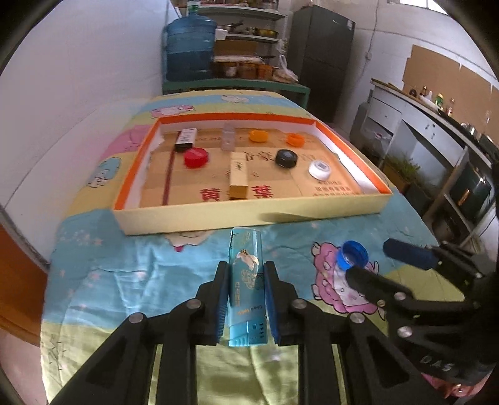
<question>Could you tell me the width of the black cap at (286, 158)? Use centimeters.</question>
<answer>2.9 cm</answer>
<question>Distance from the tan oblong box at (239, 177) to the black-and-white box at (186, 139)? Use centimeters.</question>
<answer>11.6 cm</answer>
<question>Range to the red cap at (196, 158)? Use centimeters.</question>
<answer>21.2 cm</answer>
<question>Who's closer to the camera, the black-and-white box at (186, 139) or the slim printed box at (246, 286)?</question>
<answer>The slim printed box</answer>
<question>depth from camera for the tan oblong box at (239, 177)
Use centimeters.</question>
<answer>18.8 cm</answer>
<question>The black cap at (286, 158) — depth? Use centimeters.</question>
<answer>23.3 cm</answer>
